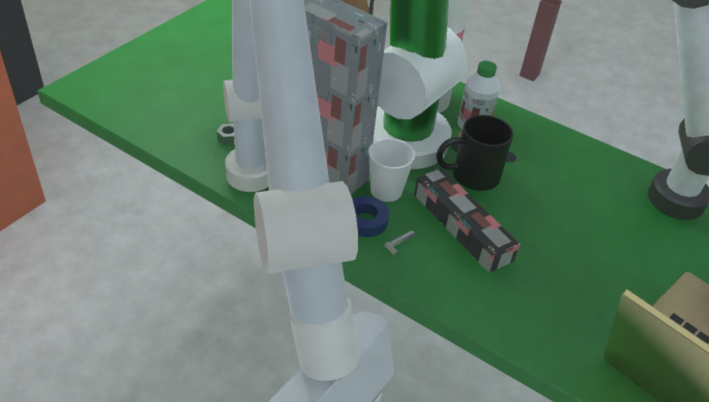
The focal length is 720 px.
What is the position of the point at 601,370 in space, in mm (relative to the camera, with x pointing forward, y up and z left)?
(891, -209, -305)

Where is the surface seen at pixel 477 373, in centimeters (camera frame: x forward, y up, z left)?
(182.4, -43.6, -31.1)

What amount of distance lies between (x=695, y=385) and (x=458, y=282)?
12.51 inches

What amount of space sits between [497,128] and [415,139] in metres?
0.13

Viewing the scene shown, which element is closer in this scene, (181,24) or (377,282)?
(377,282)

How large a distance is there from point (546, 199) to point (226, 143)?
0.51 metres

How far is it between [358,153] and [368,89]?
0.356 feet

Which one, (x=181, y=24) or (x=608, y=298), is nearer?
(x=608, y=298)

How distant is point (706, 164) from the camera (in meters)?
1.03

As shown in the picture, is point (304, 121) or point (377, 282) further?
point (377, 282)

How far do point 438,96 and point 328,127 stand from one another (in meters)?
0.18

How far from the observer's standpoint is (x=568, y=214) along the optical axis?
42.84 inches

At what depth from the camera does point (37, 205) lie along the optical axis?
211.2 cm

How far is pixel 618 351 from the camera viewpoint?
2.779ft

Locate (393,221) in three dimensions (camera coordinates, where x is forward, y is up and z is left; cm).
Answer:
(105.0, -3.0, -5.7)

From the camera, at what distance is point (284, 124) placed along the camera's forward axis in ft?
1.69

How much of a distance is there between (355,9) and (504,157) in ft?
1.06

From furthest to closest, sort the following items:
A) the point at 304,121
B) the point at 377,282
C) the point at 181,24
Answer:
the point at 181,24
the point at 377,282
the point at 304,121

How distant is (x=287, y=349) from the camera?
183.2cm

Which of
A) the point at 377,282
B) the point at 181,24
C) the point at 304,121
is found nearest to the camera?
the point at 304,121

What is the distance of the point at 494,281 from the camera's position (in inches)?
38.64

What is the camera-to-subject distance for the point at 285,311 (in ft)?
6.29

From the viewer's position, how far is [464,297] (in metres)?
0.96
